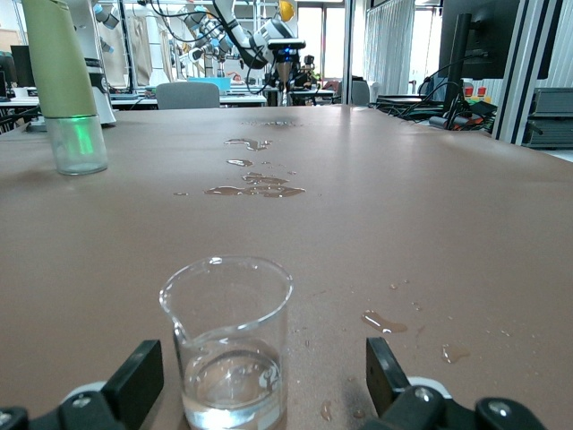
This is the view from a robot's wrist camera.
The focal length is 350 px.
Question: Is the cup at <224, 304> left or right of the robot hand?
Answer: left

Question: i need the depth for the cup at <224, 304>
Use centimetres.
Answer: approximately 15.1 cm

Question: Up or down from the gripper's aim in the wrist cam: how far to the cup at <224, 304>? Use centimetres.
Answer: up: 2.3 cm

